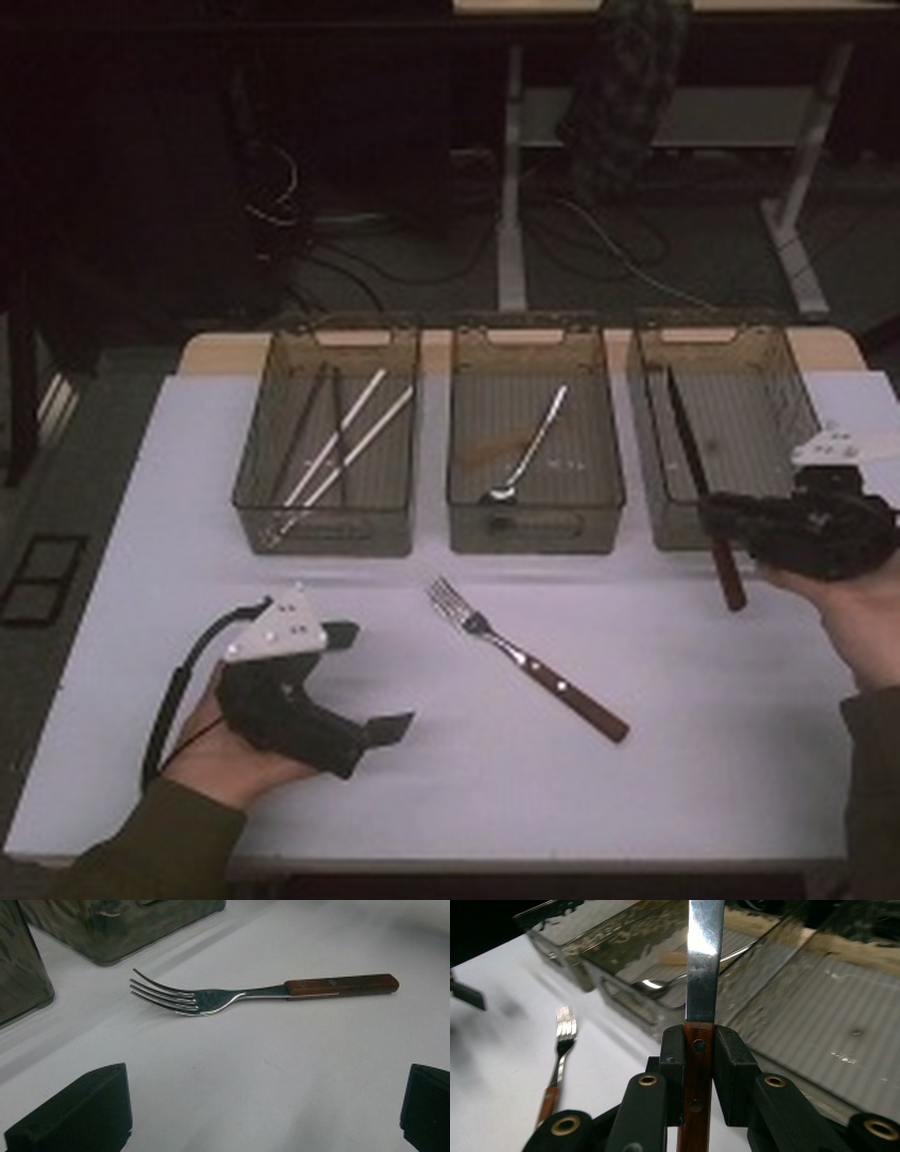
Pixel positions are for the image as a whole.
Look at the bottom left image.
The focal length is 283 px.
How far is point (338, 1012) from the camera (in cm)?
20.7
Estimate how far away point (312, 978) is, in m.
0.23
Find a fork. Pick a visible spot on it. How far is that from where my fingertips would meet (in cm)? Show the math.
Where the fingertips would meet: at (263, 1073), depth: about 11.4 cm
Fork: at (256, 994), depth: about 19.7 cm
Ahead = object depth - fingertip depth = 19.7 - 11.4 = 8.3 cm
Right of the fingertips: about 0.2 cm
Down from the fingertips: about -5.0 cm
Distance = sqrt(ahead^2 + right^2 + down^2) = sqrt(8.3^2 + 0.2^2 + (-5.0)^2) = 9.7 cm
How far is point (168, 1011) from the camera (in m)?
0.18
